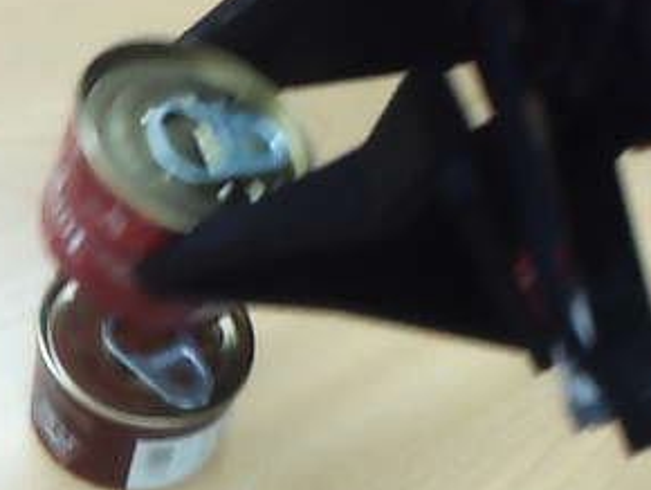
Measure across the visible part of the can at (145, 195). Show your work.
Physical size ≈ 6.3 cm
Opposite edges: (83, 291), (236, 58)
Size in the image = sqrt((236 - 83)^2 + (291 - 58)^2) = 279 px
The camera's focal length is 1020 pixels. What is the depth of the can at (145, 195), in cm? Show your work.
Depth = focal length * physical size / size in the image = 1020 * 6.3 / 279 = 23.0 cm
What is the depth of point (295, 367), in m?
0.317
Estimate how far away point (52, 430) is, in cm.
26.1
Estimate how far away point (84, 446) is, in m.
0.258
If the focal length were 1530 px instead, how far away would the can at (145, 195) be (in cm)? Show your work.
Depth = focal length * physical size / size in the image = 1530 * 6.3 / 279 = 34.5 cm
